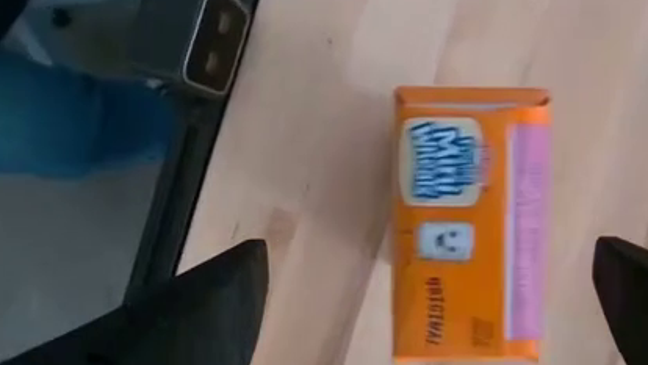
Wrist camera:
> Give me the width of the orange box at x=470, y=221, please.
Looks like 3.9 cm.
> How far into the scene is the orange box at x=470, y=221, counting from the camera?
Roughly 12.6 cm from the viewpoint.
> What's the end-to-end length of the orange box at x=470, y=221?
Approximately 6.9 cm.
